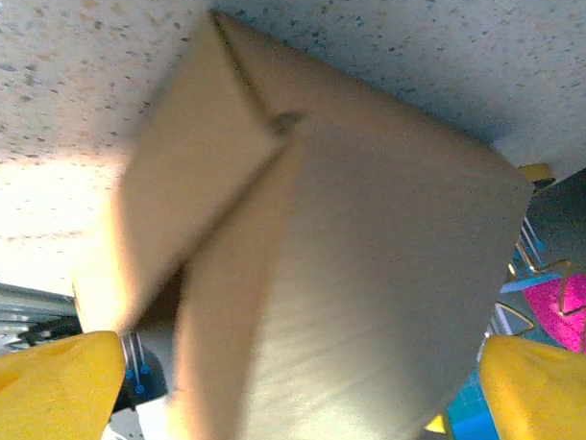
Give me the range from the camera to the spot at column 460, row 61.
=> The spot at column 460, row 61 sits about 7.1 inches away.
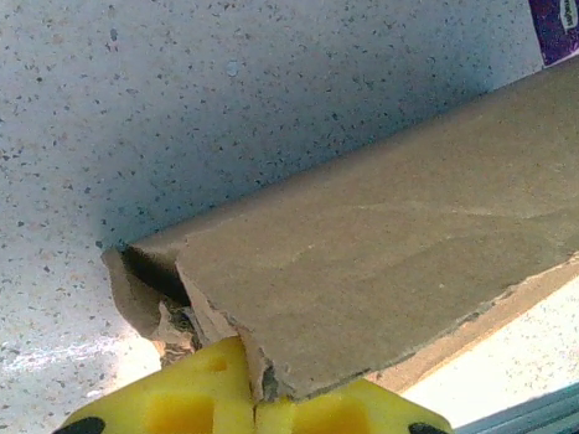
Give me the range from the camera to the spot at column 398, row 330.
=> The spot at column 398, row 330 sits about 3.2 inches away.
